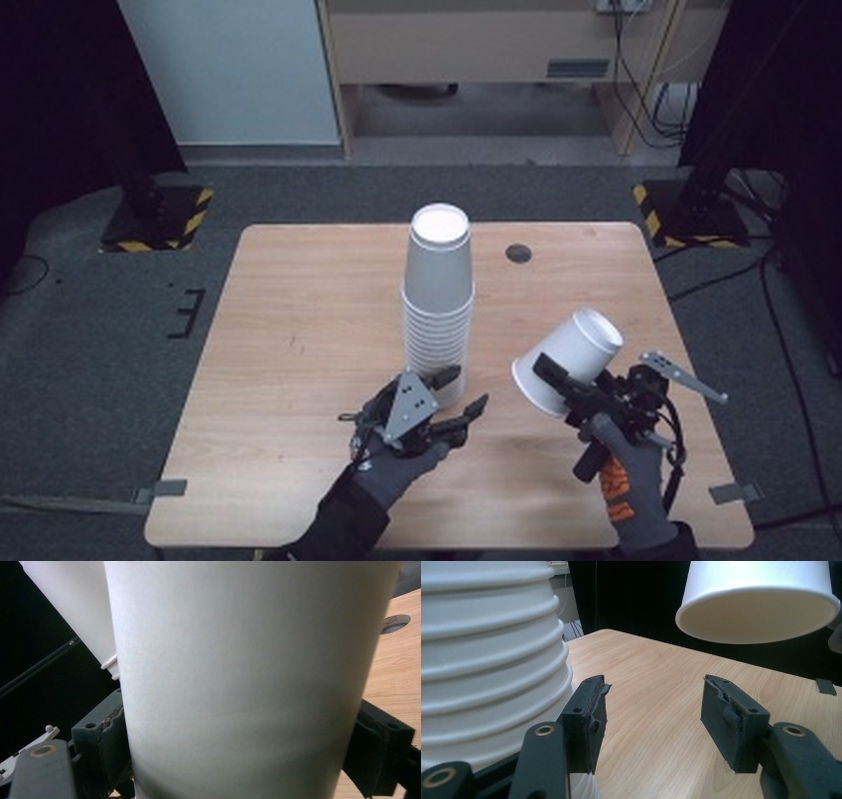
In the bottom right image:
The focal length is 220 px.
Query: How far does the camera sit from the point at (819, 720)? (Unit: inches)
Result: ~11.0in
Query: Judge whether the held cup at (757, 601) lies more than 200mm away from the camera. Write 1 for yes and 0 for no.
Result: 0
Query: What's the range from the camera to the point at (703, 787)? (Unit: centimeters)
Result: ~20.7cm
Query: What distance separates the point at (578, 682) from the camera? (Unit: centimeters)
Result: ~38.4cm
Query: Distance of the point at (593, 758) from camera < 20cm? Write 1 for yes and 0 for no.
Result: 1
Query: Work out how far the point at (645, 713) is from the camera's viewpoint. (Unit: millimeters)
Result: ~303mm
